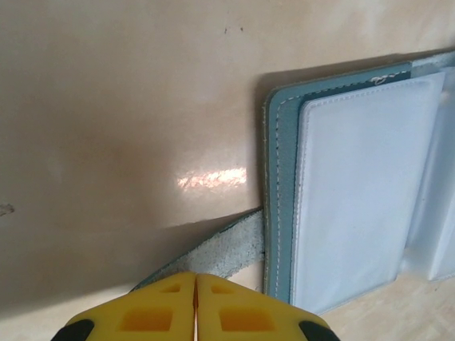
Straight-line distance, gripper fingertips to the teal wallet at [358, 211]?
Answer: Approx. 68 mm.
